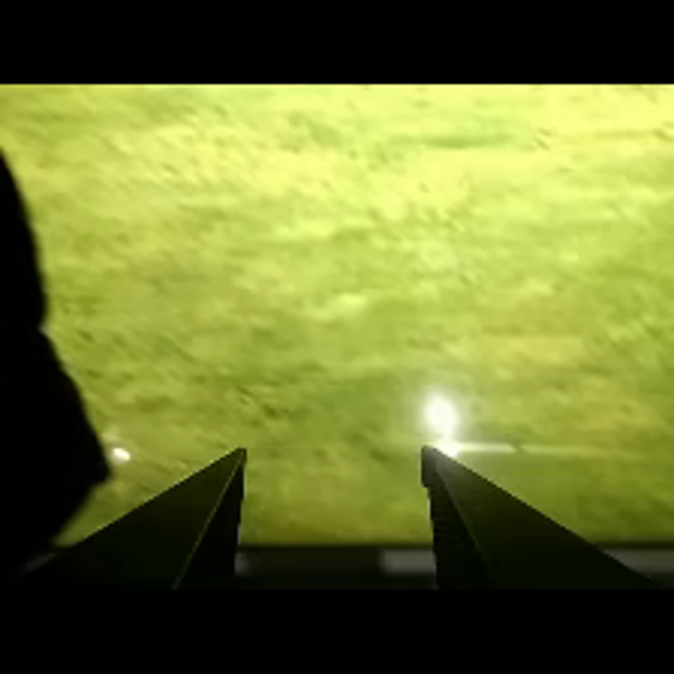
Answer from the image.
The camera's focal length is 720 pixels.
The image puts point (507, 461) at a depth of 281 mm.
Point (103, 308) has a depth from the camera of 275 mm.
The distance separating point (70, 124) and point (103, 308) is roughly 67 mm.
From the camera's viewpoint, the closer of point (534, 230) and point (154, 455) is point (534, 230).
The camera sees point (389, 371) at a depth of 271 mm.
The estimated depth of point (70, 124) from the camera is 249 mm.
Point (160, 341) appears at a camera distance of 278 mm.
